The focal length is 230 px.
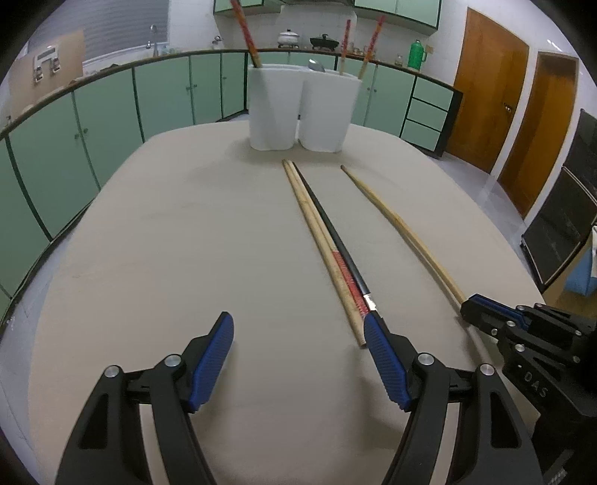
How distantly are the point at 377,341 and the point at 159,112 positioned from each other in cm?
176.6

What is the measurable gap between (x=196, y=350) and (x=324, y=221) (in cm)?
15.7

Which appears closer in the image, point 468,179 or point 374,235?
point 374,235

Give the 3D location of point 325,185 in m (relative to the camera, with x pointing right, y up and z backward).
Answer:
(0.031, 0.077, -0.251)

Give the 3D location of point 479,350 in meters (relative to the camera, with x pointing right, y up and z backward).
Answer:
(0.146, -0.078, -0.129)

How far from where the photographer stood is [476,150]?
194.0 cm

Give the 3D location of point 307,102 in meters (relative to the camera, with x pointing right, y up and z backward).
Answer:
(0.011, 0.200, -0.253)

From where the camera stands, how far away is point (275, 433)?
94mm

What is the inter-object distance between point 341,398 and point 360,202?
0.19m

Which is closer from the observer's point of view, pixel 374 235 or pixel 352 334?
pixel 352 334

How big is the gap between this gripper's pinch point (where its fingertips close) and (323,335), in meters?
0.02

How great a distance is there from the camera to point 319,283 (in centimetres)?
16.3

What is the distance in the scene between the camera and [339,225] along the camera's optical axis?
20.7cm

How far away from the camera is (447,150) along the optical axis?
6.971 ft

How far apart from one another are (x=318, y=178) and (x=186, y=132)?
0.29 meters

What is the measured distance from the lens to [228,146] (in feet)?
1.00

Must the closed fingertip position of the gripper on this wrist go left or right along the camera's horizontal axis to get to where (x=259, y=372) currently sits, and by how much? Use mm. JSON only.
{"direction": "left", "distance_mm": 22}

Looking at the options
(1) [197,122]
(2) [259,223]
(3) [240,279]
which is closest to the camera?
(3) [240,279]

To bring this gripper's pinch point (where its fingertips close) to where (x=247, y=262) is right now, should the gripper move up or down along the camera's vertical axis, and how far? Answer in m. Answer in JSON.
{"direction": "up", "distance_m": 0.028}

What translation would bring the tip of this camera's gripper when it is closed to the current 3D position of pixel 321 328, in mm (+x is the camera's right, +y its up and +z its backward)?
(14, -12, -9)

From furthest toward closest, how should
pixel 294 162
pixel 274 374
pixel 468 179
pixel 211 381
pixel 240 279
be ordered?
pixel 468 179 → pixel 294 162 → pixel 240 279 → pixel 274 374 → pixel 211 381

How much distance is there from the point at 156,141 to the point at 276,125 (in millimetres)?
245

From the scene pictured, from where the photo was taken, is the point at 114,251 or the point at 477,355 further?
the point at 114,251

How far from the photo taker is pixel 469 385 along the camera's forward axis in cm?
5.9

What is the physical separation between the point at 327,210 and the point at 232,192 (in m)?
0.10

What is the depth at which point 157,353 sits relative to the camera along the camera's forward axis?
0.11 meters

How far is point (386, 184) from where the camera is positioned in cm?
27.1
